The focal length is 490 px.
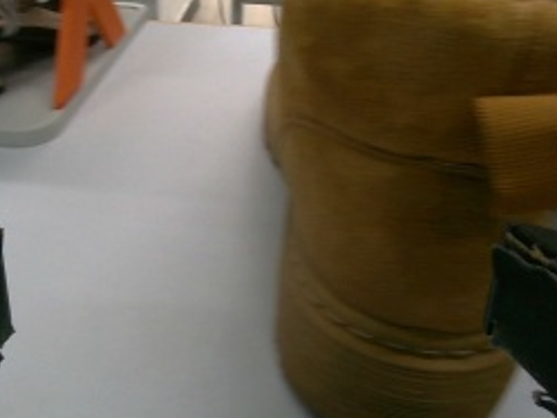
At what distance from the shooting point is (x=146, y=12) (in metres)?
0.475

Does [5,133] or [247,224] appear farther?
[5,133]

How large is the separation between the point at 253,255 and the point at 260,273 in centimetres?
1.2

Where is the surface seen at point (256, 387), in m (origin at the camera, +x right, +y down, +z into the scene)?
(-0.009, 0.069, 0.188)

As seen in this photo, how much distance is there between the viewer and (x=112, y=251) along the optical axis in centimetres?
23.2

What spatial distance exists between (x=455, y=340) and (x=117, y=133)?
24.3 cm

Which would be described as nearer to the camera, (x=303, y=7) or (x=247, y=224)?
(x=303, y=7)

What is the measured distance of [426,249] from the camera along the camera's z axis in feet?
0.451

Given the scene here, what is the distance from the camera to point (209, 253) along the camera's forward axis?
0.238 meters

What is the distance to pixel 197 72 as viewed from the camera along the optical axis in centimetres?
39.0

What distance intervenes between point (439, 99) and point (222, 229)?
0.509 feet

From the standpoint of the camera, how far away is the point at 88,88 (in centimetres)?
34.4

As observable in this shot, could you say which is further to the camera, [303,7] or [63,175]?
[63,175]

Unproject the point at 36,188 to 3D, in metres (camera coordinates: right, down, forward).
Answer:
(-0.139, -0.012, 0.262)

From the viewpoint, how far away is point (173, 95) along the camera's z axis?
357mm

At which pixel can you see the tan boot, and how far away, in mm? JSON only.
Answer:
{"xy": [410, 195], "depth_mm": 132}

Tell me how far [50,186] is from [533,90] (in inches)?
9.49

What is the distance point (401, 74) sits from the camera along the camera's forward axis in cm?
11.8
